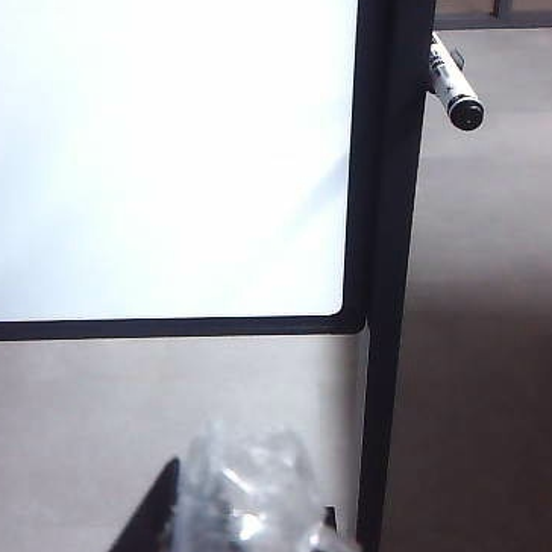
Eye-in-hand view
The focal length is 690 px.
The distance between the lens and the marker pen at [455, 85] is 13.2 in.
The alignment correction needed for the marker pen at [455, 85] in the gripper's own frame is 4.0 in to the right and 1.8 in down.
